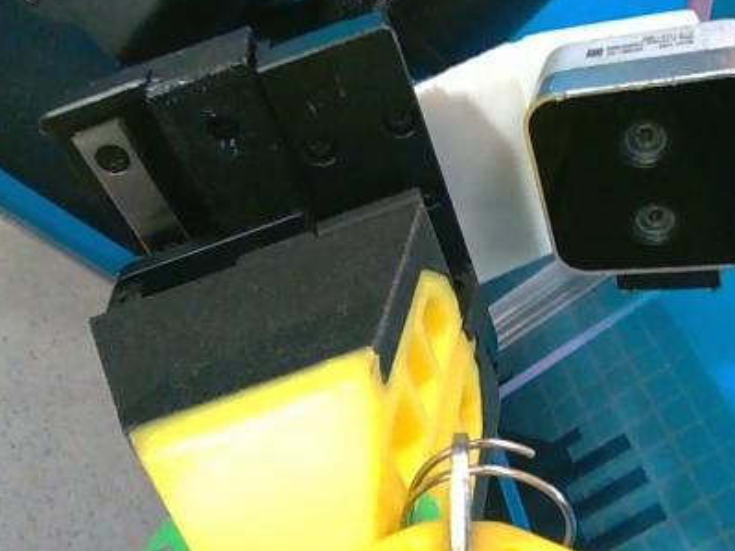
Camera distance of pixel (702, 299)?
76.4 cm
Does the gap between the lens and pixel (680, 301) exceed 40 cm? Answer yes or no.
yes
How much farther than pixel (457, 352) is pixel (52, 72) from the camera?
54.9 cm
Would you say pixel (688, 411) lies more than 60 cm from where the camera is? Answer yes or no.
yes
Find the distance between pixel (688, 411) and pixel (52, 72).
68.6 cm
